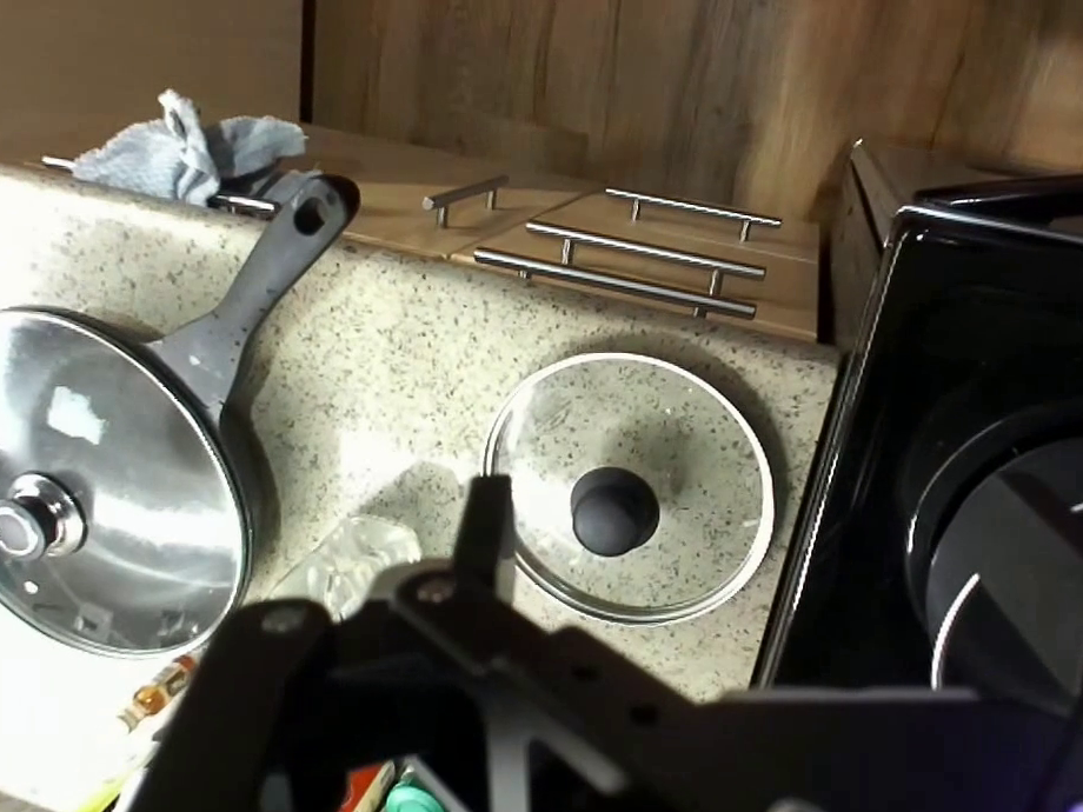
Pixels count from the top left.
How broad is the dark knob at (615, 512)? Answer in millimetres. 53 millimetres.
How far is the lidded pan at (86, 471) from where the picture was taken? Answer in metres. 0.571 metres.
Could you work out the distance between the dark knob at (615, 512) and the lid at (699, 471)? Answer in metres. 0.070 metres.
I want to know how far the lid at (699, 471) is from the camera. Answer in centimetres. 54.2 centimetres.
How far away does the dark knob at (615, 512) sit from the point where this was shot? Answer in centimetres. 50.5 centimetres.
